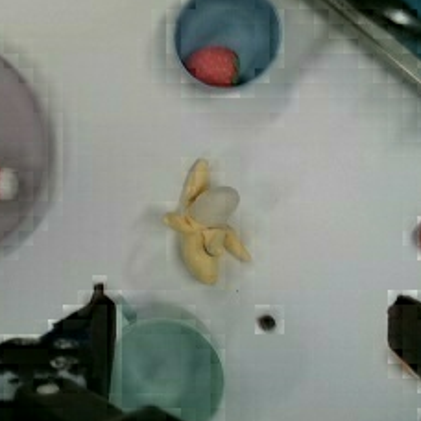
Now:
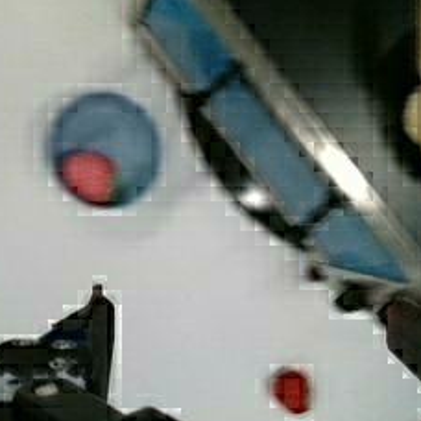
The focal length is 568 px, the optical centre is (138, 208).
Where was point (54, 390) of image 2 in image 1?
on the gripper
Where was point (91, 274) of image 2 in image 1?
out of view
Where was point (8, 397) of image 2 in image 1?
on the gripper
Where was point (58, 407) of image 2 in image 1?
on the gripper
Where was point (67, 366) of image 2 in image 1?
on the gripper
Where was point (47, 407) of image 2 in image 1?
on the gripper
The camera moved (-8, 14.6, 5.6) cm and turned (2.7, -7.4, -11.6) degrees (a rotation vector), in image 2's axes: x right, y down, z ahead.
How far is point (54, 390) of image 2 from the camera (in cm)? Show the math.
In image 1: it moves with the camera, so can't triangulate
Depth by eye ≈ 10.0 cm
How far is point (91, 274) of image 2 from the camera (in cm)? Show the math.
In image 1: out of view, so can't triangulate
Depth by eye ≈ 56.5 cm
